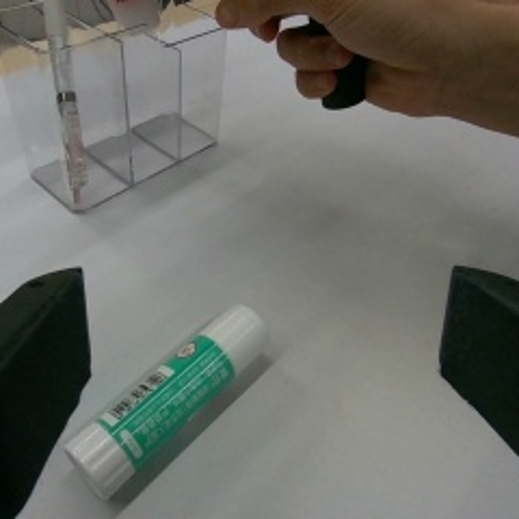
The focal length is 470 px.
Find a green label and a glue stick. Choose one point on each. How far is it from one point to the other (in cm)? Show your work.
Green label: at (163, 401), depth ≈ 18.4 cm
Glue stick: at (139, 422), depth ≈ 17.7 cm
Difference in the image plane ≈ 1.0 cm
Depth difference = 18.4 − 17.7 = 0.7 cm
Total distance = √(difference in the image plane² + depth difference²) = √(1.0² + 0.7²) = 1.2 cm
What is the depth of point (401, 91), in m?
0.226
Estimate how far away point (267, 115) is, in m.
0.390
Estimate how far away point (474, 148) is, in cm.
37.9
